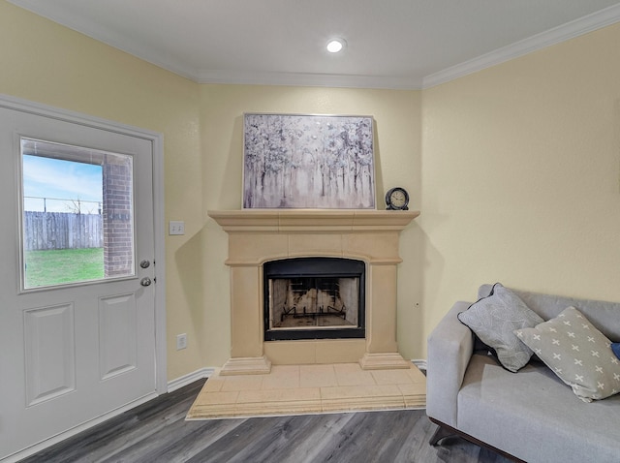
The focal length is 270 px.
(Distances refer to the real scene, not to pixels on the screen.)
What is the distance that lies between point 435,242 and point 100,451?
8.95ft

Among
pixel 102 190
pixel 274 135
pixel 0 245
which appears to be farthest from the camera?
pixel 274 135

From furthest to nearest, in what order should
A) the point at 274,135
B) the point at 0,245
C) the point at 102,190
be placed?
the point at 274,135 → the point at 102,190 → the point at 0,245

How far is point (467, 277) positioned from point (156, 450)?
8.08ft

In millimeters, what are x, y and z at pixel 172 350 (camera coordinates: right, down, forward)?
(-1094, 947, 2164)

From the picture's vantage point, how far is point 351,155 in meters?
2.36

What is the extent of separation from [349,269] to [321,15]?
187cm

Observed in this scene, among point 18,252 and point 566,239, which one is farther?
point 566,239

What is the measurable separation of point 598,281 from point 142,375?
319 centimetres

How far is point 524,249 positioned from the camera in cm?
200

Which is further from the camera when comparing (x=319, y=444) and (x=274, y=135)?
(x=274, y=135)

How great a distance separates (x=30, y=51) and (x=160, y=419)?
7.75 feet

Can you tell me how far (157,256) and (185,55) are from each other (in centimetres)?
154

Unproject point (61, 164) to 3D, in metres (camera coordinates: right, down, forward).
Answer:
(-1.52, -0.41, 1.66)

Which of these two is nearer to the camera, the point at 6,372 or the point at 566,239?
the point at 6,372

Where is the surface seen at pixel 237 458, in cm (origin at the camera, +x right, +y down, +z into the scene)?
(-40, 126, 151)

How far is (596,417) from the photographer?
1.21 meters

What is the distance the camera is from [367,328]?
2426 millimetres

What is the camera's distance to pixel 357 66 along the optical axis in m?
2.20

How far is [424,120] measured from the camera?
2430 millimetres

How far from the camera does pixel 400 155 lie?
244cm

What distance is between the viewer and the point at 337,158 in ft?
7.71

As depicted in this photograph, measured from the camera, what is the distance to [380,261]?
2.37 m
